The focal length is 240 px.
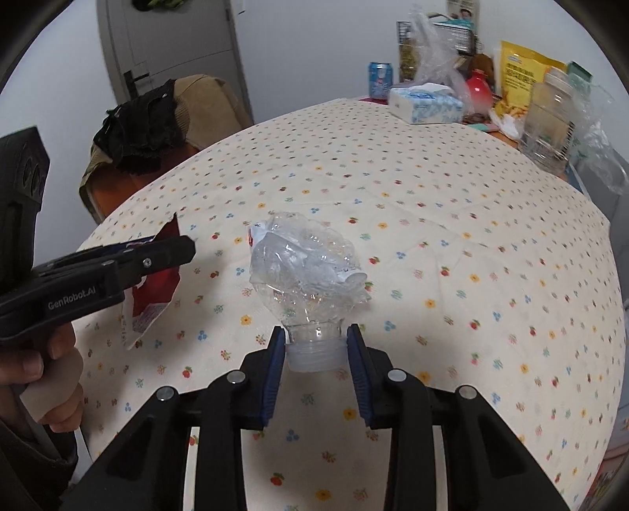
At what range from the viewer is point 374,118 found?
394mm

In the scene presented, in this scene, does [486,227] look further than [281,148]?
No

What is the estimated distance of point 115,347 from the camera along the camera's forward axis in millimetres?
145

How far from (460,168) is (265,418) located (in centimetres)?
33.6

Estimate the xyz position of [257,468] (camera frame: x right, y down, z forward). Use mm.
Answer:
(-31, 109, 96)

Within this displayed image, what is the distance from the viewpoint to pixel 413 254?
0.18 meters

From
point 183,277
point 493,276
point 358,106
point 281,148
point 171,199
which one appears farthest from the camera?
point 358,106

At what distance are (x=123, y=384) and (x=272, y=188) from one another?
0.24 m

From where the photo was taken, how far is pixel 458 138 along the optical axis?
326 mm

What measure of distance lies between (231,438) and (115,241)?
1.032 ft

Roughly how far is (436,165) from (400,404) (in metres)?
0.30

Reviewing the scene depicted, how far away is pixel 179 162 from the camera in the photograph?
0.52 m

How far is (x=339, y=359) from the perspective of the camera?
0.11m

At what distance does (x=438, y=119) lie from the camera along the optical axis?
1.183 ft

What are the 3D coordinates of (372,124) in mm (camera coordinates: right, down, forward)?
(103, -260, 368)

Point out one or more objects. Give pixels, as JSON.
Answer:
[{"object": "crushed clear plastic bottle", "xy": [304, 275]}]

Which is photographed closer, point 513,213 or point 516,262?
point 516,262

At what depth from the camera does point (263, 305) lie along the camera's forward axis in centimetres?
16.2
